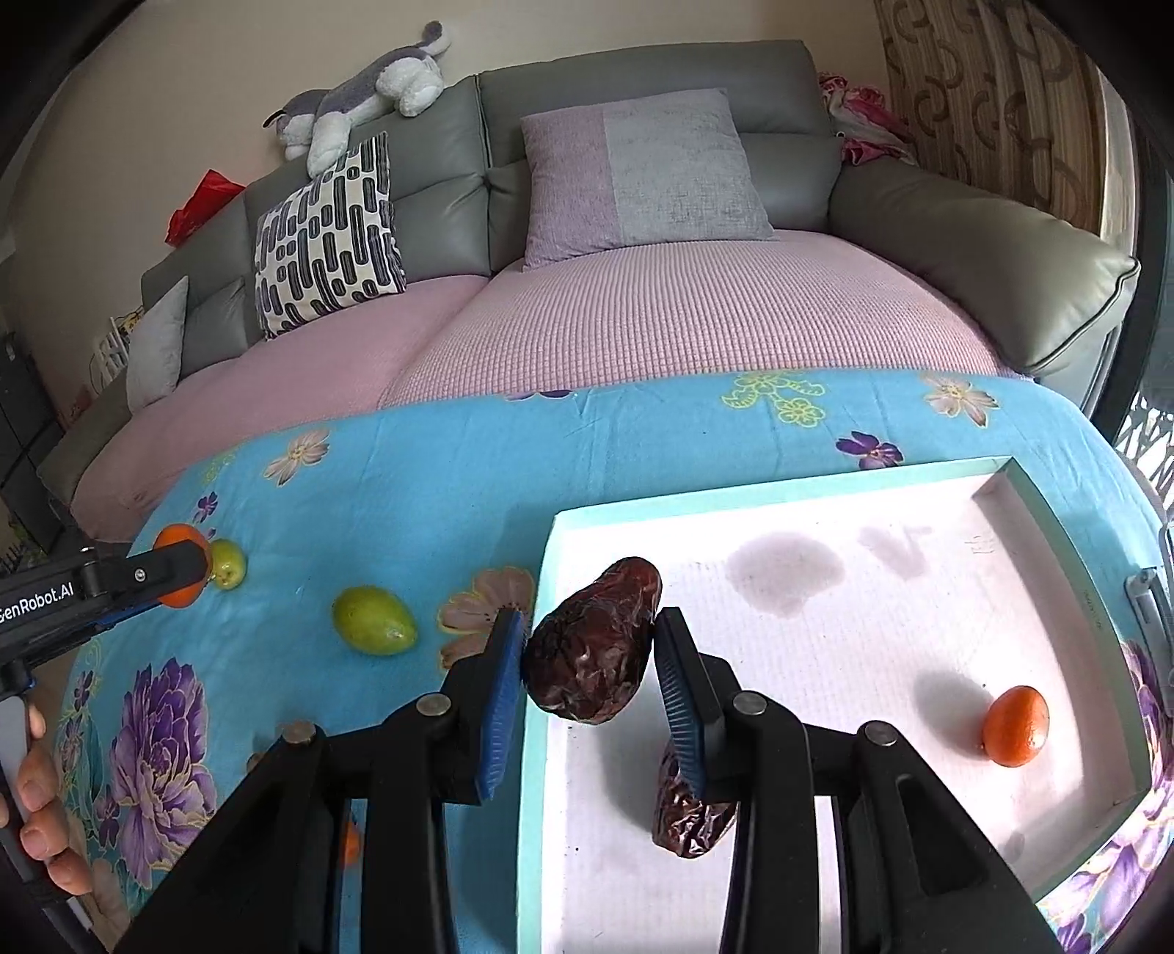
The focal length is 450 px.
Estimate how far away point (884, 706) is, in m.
0.150
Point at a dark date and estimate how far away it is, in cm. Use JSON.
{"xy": [585, 660], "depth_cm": 10.5}
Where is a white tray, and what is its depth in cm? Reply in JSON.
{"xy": [902, 594], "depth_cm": 18.3}
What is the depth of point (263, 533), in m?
0.317
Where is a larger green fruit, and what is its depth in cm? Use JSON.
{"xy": [373, 621], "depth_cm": 21.0}
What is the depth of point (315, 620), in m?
0.246
